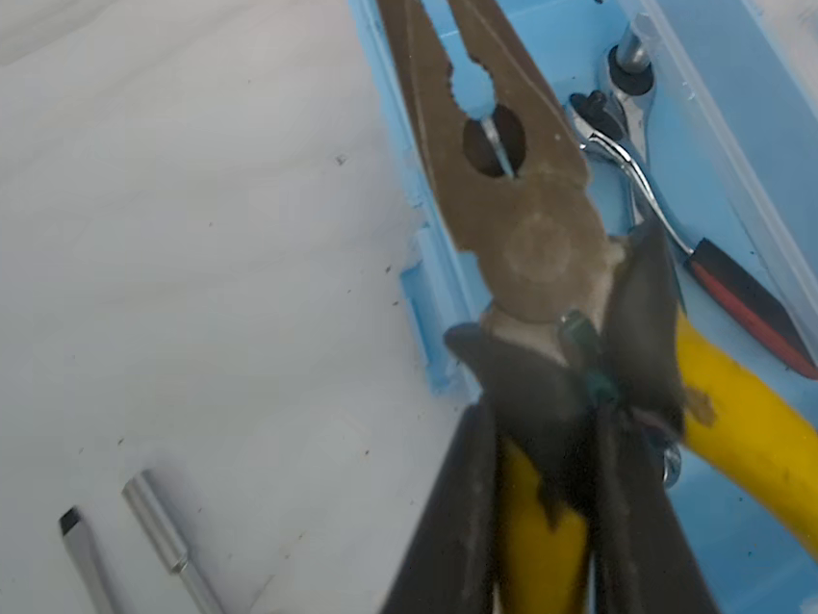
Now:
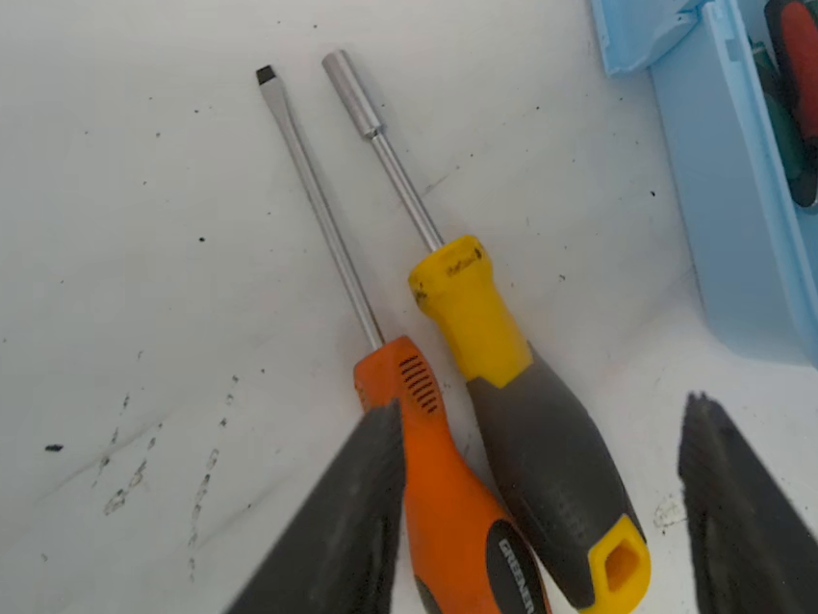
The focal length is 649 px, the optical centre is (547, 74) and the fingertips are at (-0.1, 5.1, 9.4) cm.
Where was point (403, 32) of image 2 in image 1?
[217, 408]
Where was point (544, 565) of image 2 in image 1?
out of view
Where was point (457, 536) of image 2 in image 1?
out of view
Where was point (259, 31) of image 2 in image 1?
[61, 462]
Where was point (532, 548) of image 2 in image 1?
out of view
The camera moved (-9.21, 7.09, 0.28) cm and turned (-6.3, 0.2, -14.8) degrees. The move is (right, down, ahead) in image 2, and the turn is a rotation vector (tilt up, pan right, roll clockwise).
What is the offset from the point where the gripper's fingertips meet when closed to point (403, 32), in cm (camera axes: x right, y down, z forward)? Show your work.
Same point in image 1: (217, 408)
Lens distortion: small
With the camera's turn undone = (217, 408) rotated by (6.3, -0.2, 14.8) degrees = (165, 234)
Disparity in x = 165 - 403 = -238 px
Pixels from centre = 165 - 547 = -382 px
Depth = (focal length * move right - pixels from centre * move ahead) / disparity = (649 * (-9.21) - (-382) * 0.28) / (-238) = (-5977.29 - (-106.96)) / (-238) = -5870.33 / (-238) = 24.7 cm
Right of the camera = (x - centre x) * depth / focal length = (403 - 547) * 24.7 / 649 = -5.5 cm
Down from the camera = (y - centre y) * depth / focal length = (32 - 74) * 24.7 / 649 = -1.6 cm
Offset = (right, down, depth) - fingertips = (-5.5, -1.6, 24.7) - (-0.1, 5.1, 9.4) = (-5.4, -6.7, 15.3) cm
Between the fingers? no
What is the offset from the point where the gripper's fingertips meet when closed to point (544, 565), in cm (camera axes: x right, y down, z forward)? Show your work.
Same point in image 1: out of view, so can't triangulate
Depth ≈ 18.1 cm
Right of the camera ≈ -0.1 cm
Down from the camera ≈ 12.8 cm
Offset = (right, down, depth) - fingertips = (-0.1, 12.8, 18.1) - (-0.1, 5.1, 9.4) = (0.0, 7.7, 8.7) cm
Between the fingers? no
